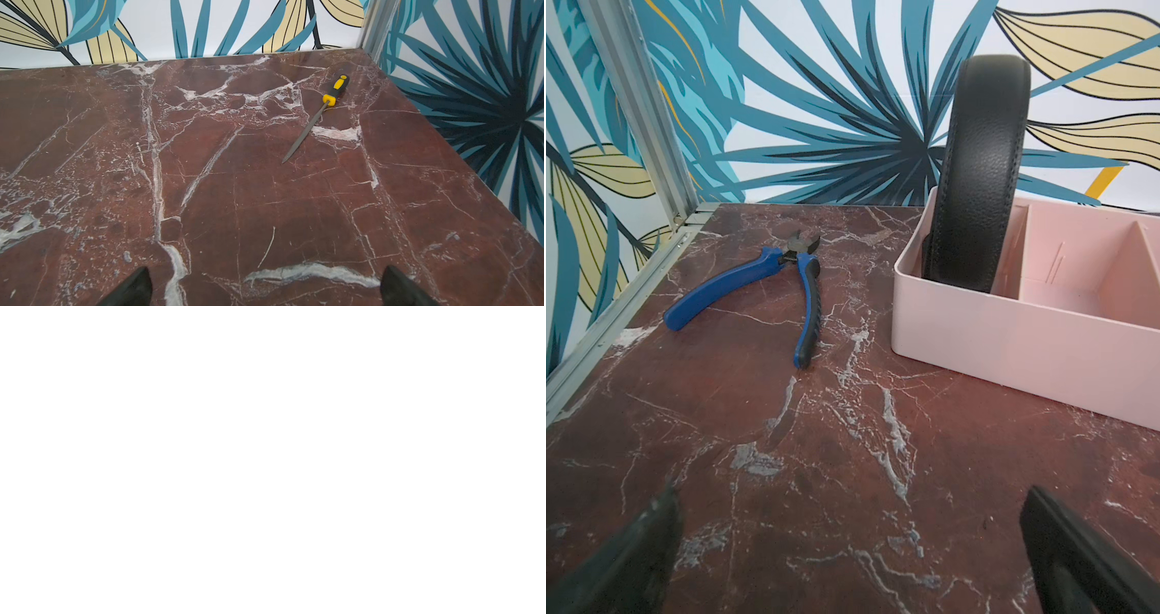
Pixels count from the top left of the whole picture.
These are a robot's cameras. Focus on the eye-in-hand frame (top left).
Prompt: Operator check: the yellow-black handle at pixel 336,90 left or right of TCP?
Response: right

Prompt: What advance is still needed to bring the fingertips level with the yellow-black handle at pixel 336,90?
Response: roughly 25.3 centimetres

